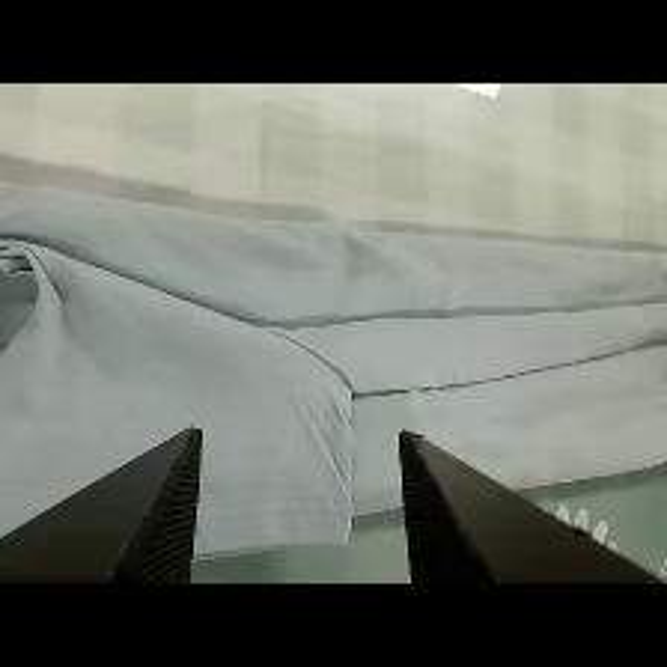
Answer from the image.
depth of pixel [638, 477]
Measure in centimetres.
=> About 51.7 cm.
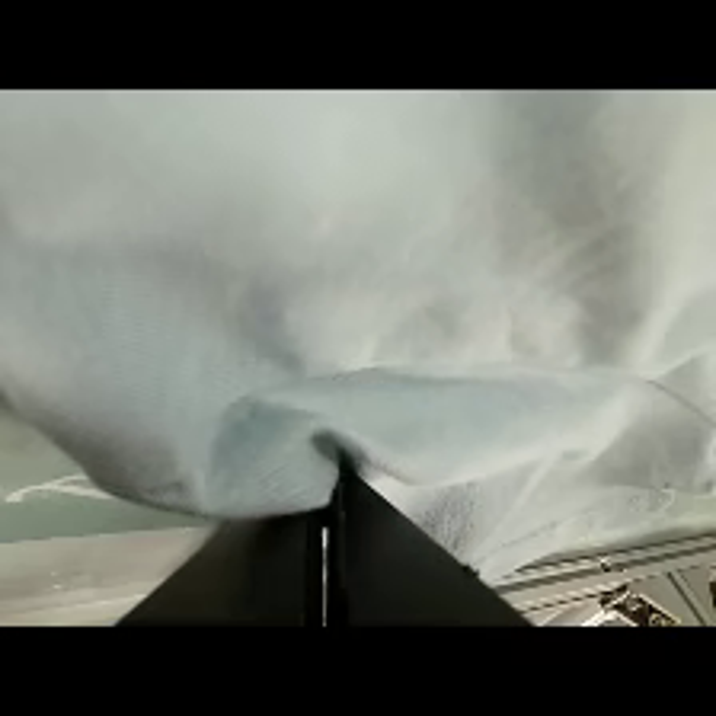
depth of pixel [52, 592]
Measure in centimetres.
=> About 18.2 cm.
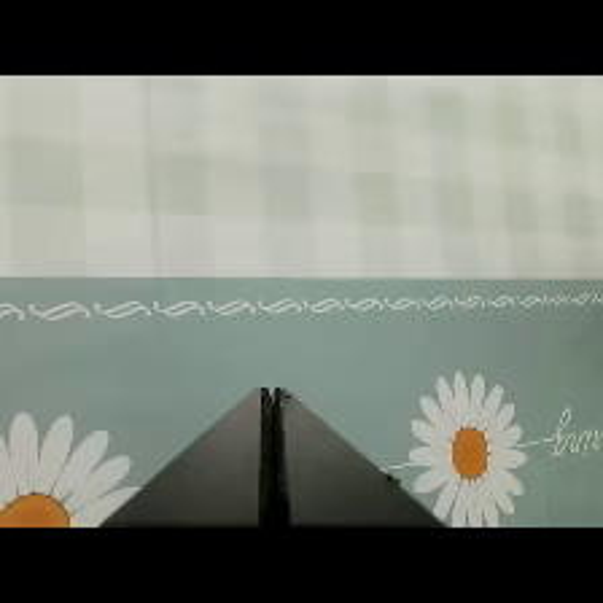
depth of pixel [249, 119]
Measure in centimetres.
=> About 42.6 cm.
